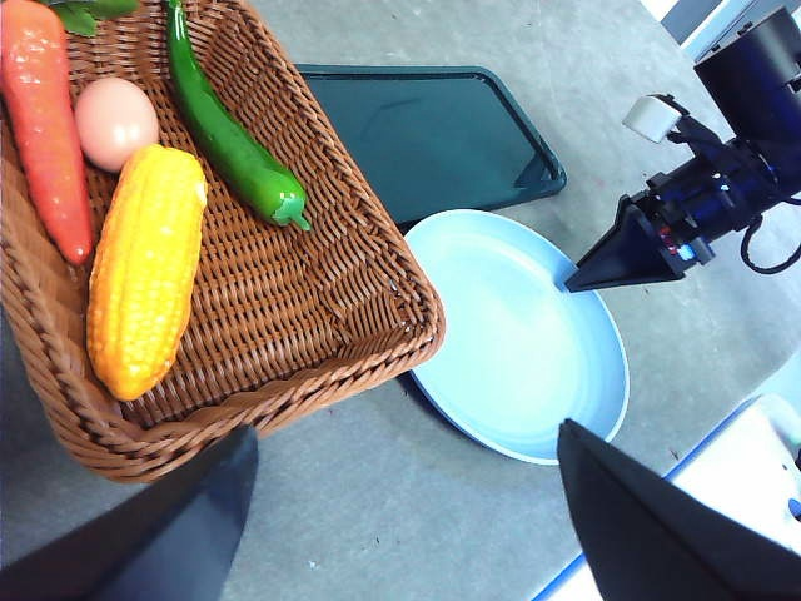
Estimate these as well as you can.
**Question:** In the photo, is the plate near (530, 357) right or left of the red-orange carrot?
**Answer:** right

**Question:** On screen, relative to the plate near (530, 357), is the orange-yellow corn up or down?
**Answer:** up

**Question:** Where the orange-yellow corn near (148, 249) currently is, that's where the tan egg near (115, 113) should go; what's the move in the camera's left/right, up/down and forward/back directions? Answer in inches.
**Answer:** right by 1.4 in; down by 3.0 in; back by 1.5 in

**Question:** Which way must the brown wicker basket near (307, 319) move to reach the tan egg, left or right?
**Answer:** left

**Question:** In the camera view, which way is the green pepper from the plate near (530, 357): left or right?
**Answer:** left

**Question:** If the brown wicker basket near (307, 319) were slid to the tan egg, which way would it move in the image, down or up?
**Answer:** up

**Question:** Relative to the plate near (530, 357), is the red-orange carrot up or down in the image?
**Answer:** up

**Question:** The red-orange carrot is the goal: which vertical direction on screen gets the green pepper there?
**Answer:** up

